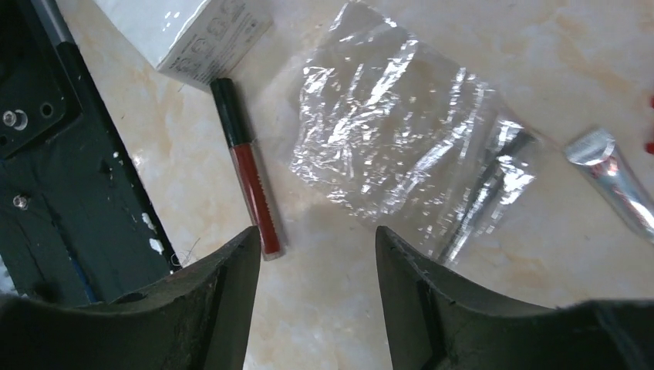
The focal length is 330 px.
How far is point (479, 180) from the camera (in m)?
0.170
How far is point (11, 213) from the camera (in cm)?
22.2
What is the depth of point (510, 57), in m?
0.164
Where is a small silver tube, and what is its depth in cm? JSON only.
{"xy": [593, 154], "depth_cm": 15.4}
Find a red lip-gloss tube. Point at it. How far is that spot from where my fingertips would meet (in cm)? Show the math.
Where the fingertips would meet: at (318, 233), depth ≈ 14.9 cm
Red lip-gloss tube: at (224, 89), depth ≈ 18.4 cm
Ahead = object depth - fingertip depth = 18.4 - 14.9 = 3.5 cm
Right of the fingertips ≈ -5.3 cm
Down from the fingertips ≈ -7.5 cm
Total distance = √(ahead² + right² + down²) = √(3.5² + (-5.3)² + (-7.5)²) = 9.8 cm
